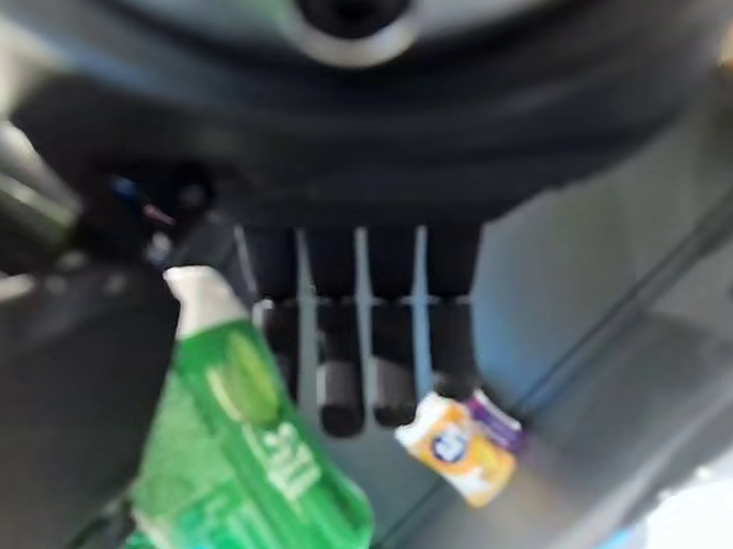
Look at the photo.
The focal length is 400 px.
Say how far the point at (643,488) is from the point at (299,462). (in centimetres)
13.6 cm
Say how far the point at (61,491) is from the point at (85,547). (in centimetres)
1.6 cm
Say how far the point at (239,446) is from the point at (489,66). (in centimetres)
8.6 cm
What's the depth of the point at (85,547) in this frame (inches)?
2.6 in
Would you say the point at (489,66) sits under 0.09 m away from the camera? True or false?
true
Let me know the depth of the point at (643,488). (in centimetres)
14.2 cm
